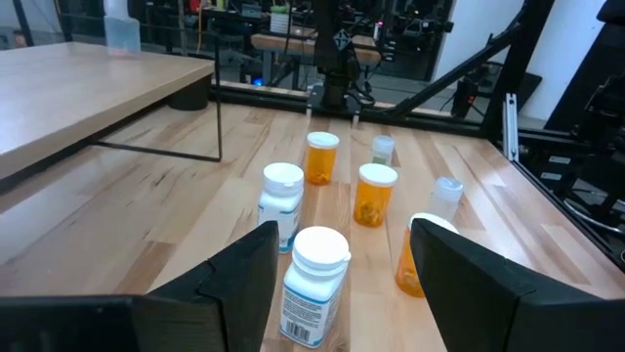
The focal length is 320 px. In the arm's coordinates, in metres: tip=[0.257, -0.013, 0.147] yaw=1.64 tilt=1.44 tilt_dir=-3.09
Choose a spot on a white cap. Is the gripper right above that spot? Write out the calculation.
White cap: pixel (378, 175)
Going straight down, the gripper lands: below the image
Gap right in the image ≈ 0.073 m
Gap up in the image ≈ 0.238 m
Image right, in the arm's axes = (cos(yaw), sin(yaw)) = (cos(1.64), sin(1.64)) = (-0.069, 0.998)
Image up, in the arm's axes = (-sin(yaw), cos(yaw)) = (-0.998, -0.069)
Move = gap right × image right + gap up × image up = 0.073 × (-0.069, 0.998) + 0.238 × (-0.998, -0.069) = (-0.243, 0.056) m
Goal = tip + move = (0.257, -0.013) + (-0.243, 0.056) = (0.014, 0.043) m
Distance to move = √((-0.243)² + 0.056²) = 0.249 m
Lined up (within 0.02 m)? 0.249 ≥ 0.02, so no
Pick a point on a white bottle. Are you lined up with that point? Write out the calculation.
White bottle: pixel (322, 255)
Going straight down, the gripper lands: below the image
Gap right in the image ≈ 0.004 m
Gap up in the image ≈ 0.078 m
Image right, in the arm's axes = (cos(yaw), sin(yaw)) = (cos(1.64), sin(1.64)) = (-0.069, 0.998)
Image up, in the arm's axes = (-sin(yaw), cos(yaw)) = (-0.998, -0.069)
Move = gap right × image right + gap up × image up = 0.004 × (-0.069, 0.998) + 0.078 × (-0.998, -0.069) = (-0.078, -0.001) m
Goal = tip + move = (0.257, -0.013) + (-0.078, -0.001) = (0.179, -0.014) m
Distance to move = √((-0.078)² + (-0.001)²) = 0.078 m
Lined up (within 0.02 m)? 0.078 ≥ 0.02, so no
